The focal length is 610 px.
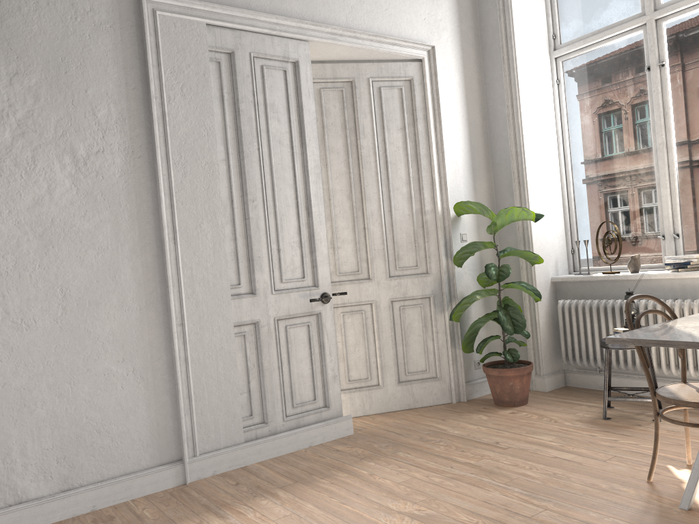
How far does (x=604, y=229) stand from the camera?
507cm

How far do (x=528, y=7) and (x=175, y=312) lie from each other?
153 inches

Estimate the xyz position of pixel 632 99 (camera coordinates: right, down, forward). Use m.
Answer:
(2.24, -1.33, 4.79)

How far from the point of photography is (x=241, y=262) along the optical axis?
3.95m

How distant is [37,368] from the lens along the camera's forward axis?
10.5ft

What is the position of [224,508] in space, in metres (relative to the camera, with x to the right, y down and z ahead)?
(-0.65, 1.26, 3.16)

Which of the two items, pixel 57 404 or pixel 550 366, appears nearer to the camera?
pixel 57 404

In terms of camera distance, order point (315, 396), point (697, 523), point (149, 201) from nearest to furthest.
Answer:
point (697, 523), point (149, 201), point (315, 396)

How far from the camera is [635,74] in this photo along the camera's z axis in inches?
187

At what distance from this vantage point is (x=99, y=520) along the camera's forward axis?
316cm

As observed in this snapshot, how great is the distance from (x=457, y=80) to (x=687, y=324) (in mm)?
2991

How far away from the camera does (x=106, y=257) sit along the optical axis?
3.42m

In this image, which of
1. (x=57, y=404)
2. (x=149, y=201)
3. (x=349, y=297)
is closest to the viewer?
(x=57, y=404)

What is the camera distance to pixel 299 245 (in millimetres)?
4210

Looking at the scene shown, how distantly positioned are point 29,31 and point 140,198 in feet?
3.41

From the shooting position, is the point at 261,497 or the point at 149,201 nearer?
the point at 261,497

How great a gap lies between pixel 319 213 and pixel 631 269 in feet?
8.06

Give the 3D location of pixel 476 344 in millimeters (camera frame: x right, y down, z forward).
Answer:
(1080, 659, 5135)

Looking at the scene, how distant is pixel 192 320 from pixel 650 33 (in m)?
3.97

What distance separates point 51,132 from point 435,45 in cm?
304

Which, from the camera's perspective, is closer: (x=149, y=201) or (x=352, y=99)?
(x=149, y=201)

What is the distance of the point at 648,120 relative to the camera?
4707 mm

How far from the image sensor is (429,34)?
4.98 metres
